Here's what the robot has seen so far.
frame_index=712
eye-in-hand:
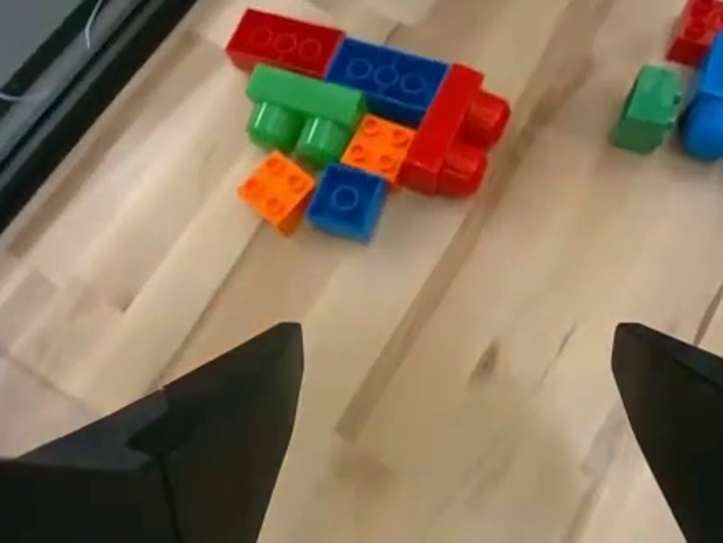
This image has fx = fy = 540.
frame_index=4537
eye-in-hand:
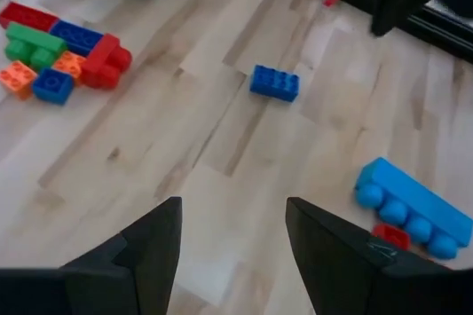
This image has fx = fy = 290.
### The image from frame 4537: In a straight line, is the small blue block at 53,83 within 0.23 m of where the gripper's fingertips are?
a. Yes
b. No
b.

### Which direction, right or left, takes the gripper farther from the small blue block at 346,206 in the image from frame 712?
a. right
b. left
a.

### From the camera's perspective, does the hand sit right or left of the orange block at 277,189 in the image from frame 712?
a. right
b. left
a.

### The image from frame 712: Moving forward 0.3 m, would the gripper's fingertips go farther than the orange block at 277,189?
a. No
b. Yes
b.

